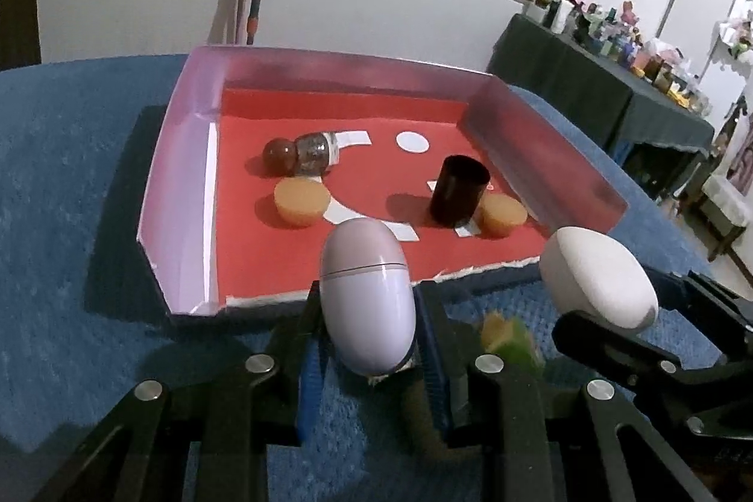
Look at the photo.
After a left-right flip of the image, is the upright dark cup to the left or right of the small brown bottle at x=302, y=154? left
To move the view from the small brown bottle at x=302, y=154 over to the upright dark cup, should the camera pan left or right? right
